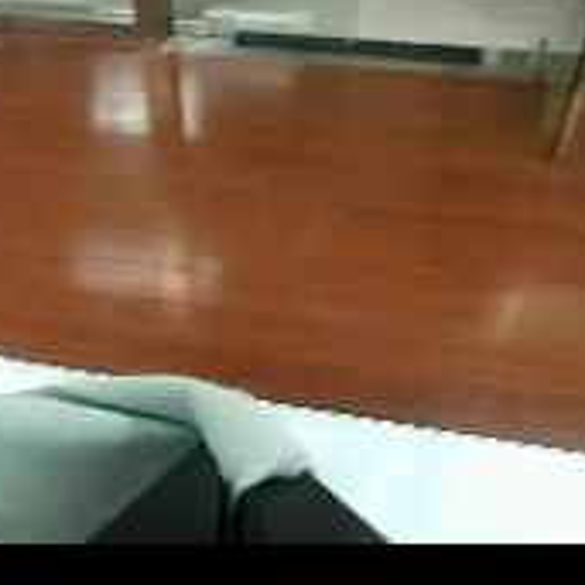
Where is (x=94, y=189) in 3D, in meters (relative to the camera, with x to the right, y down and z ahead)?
(-0.302, -0.157, 1.174)

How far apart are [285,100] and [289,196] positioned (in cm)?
29.2

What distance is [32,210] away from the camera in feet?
3.71

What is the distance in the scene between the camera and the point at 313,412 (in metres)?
0.88

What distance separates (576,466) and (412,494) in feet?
0.58

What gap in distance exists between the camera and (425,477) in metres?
0.82

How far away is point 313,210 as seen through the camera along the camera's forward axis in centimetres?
114.5

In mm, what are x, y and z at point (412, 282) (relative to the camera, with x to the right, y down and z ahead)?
(155, -13, 1040)

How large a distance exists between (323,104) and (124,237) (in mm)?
478

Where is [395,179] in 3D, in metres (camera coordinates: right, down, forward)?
(0.154, -0.171, 1.206)

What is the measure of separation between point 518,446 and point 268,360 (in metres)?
0.29

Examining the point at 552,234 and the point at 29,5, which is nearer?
the point at 552,234

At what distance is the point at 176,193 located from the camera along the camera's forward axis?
3.849 ft

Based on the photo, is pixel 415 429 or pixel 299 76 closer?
pixel 415 429

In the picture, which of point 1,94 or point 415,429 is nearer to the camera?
point 415,429

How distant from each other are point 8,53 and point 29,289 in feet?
2.36

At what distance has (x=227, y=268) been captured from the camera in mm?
1047

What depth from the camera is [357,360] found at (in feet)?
3.07

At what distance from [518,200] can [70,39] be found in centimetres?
95.1

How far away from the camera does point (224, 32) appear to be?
1602 millimetres

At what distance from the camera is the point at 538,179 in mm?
1211
